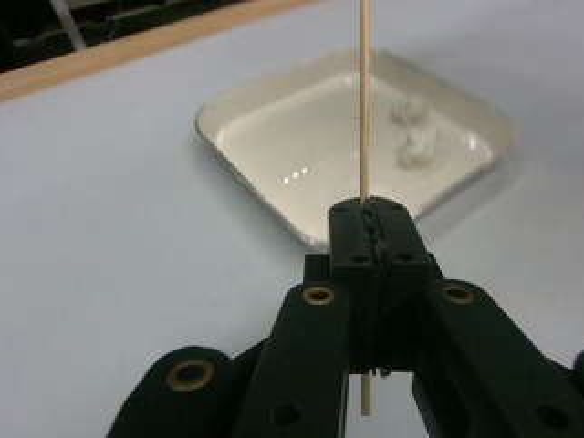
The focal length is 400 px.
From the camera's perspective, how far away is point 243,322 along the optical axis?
6.94 inches

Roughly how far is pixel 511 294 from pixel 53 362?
0.656 feet

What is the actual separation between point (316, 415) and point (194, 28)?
0.450 metres

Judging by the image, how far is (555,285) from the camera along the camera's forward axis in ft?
0.563

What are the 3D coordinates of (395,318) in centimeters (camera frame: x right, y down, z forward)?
(2.1, 2.0, 7.9)

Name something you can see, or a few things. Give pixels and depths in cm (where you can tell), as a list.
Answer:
- thin wooden skewer (364, 93)
- tray (241, 128): 26.6 cm

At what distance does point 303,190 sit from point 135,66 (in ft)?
0.677

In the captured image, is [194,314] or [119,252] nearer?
[194,314]

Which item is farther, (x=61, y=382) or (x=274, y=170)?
(x=274, y=170)

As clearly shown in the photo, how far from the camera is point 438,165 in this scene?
22.8 cm

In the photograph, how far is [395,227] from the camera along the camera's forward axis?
0.293 feet

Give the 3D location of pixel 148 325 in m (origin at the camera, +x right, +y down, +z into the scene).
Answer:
(-0.063, 0.047, 0.180)

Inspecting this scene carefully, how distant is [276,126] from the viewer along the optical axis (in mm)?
264

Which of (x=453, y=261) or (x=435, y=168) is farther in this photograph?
(x=435, y=168)

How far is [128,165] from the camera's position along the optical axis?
0.834 ft

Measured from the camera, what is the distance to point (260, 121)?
269 mm

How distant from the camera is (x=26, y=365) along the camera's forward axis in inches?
6.83

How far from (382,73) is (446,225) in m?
0.143
